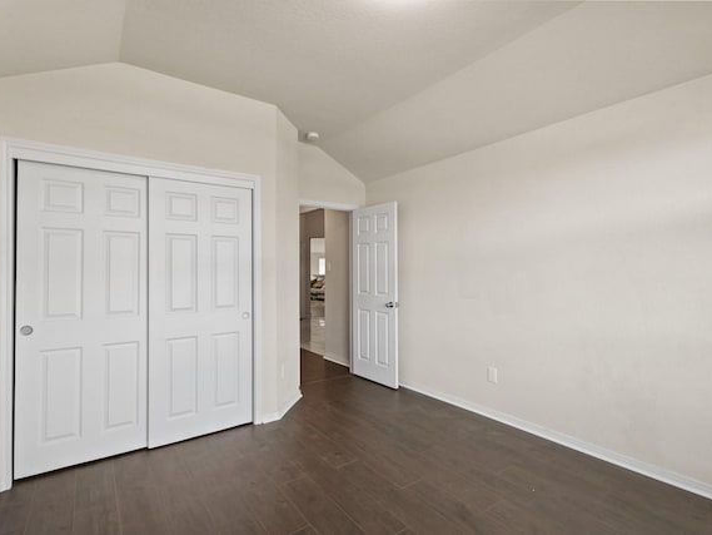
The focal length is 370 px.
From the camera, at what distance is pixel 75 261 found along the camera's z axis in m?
2.52

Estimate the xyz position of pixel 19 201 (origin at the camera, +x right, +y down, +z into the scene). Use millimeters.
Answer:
(-2080, -410, 2359)

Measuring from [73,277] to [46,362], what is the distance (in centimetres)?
56

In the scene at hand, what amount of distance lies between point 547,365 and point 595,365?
0.35 metres

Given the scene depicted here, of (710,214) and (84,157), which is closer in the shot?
(710,214)

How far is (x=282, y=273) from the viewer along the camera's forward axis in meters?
3.47

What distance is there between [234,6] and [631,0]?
2.09 metres

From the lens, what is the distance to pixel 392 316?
13.5 ft

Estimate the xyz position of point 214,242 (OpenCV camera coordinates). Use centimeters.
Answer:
(-113, -20, 302)

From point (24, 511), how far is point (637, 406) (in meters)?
3.68

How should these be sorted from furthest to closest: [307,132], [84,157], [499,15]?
[307,132]
[84,157]
[499,15]

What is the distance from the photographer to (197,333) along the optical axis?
2.95 m

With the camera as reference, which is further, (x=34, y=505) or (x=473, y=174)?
(x=473, y=174)

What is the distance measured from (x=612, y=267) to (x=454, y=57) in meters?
1.80

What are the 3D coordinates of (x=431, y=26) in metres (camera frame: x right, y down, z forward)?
(0.45, -1.43, 2.21)

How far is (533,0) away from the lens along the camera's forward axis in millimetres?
1963

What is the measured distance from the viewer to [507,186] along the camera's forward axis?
3.19 m

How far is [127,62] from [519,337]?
143 inches

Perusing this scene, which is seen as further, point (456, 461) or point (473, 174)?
point (473, 174)

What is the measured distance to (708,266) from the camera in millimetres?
2118

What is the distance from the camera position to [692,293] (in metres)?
2.17

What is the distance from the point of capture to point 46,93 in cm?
243

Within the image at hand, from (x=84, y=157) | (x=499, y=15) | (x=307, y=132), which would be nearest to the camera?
(x=499, y=15)
